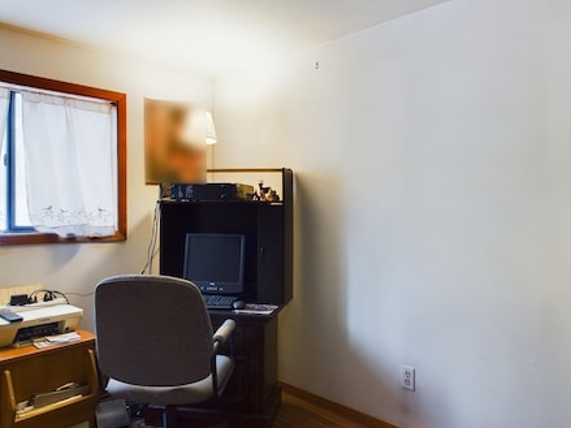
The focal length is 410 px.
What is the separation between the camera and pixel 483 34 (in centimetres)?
208

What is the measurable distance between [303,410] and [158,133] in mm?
2228

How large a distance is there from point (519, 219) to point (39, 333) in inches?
101

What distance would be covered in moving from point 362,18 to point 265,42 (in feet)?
2.24

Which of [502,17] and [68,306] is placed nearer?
[502,17]

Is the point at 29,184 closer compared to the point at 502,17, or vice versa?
the point at 502,17

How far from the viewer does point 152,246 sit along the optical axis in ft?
10.3

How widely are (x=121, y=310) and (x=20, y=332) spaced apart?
0.80m

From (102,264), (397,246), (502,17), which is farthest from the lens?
(102,264)

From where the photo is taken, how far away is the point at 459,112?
2.17m

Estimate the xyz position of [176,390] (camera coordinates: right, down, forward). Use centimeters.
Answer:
(-51, 81, 194)

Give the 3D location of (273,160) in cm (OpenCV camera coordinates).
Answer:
(-9, -40, 308)

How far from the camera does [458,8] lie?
7.06ft

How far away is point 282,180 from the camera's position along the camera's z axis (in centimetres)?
273

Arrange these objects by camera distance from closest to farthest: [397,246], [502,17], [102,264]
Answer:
[502,17], [397,246], [102,264]

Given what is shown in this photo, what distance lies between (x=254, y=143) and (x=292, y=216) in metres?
0.72

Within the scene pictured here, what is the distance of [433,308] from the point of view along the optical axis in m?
2.29

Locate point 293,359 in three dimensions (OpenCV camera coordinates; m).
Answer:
(0.05, 1.03, 3.00)

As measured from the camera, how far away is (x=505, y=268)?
204 cm

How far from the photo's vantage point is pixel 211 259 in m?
2.82

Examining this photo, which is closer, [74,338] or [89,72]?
[74,338]

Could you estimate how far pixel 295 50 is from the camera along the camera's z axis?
2.89 meters

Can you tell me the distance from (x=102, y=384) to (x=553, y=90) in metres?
3.10
